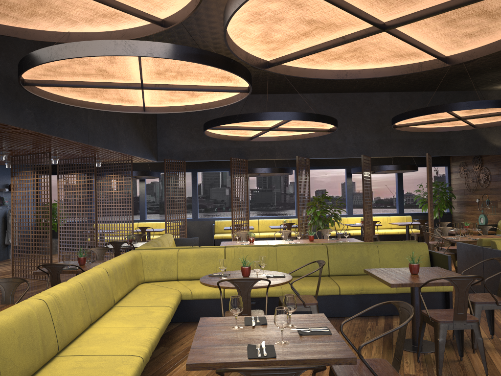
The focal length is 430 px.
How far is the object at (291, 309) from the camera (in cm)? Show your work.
Edge pixels: (289, 294), (289, 327)
Real size ≈ 22.1 cm
Size in the image = 327 - 294 = 33 px
Depth = focal length × real size / size in the image = 430 × 22.1 / 33 = 288.0 cm
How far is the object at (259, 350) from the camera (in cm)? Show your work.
Edge pixels: (247, 351), (275, 350)
Real size ≈ 15.8 cm
Size in the image = √((275 - 247)² + (351 - 350)²) = 28 px
Depth = focal length × real size / size in the image = 430 × 15.8 / 28 = 242.6 cm
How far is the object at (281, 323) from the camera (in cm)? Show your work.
Edge pixels: (281, 306), (281, 344)
Real size ≈ 22.4 cm
Size in the image = 344 - 306 = 38 px
Depth = focal length × real size / size in the image = 430 × 22.4 / 38 = 253.5 cm
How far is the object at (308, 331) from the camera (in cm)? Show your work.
Edge pixels: (291, 330), (328, 328)
Real size ≈ 23.6 cm
Size in the image = √((328 - 291)² + (330 - 328)²) = 37 px
Depth = focal length × real size / size in the image = 430 × 23.6 / 37 = 274.3 cm
